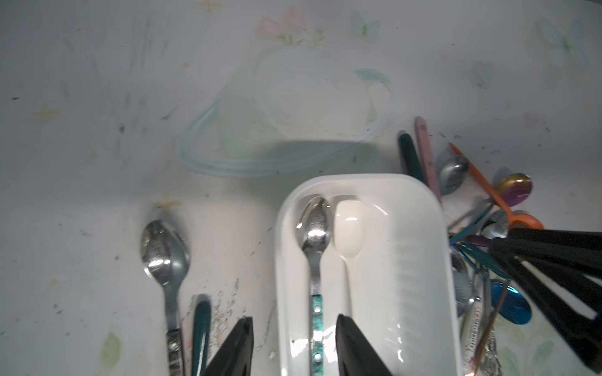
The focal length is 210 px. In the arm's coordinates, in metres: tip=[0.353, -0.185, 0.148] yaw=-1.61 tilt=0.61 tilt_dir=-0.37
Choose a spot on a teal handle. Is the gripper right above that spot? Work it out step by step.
Teal handle: pixel (200, 325)
Where the gripper would land: (267, 262)
Offset right in the picture ≈ -0.065 m
Offset up in the picture ≈ -0.051 m
Picture right, in the arm's axes = (cos(yaw), sin(yaw)) = (cos(-1.61), sin(-1.61)) = (-0.039, -0.999)
Picture up, in the arm's axes = (-sin(yaw), cos(yaw)) = (0.999, -0.039)
Move = offset right × picture right + offset up × picture up = -0.065 × (-0.039, -0.999) + (-0.051) × (0.999, -0.039) = (-0.048, 0.067) m
New position = tip + move = (0.353, -0.185) + (-0.048, 0.067) = (0.305, -0.118) m
Distance to move = √((-0.048)² + 0.067²) = 0.082 m
Lined up (within 0.02 m)? 0.082 ≥ 0.02, so no
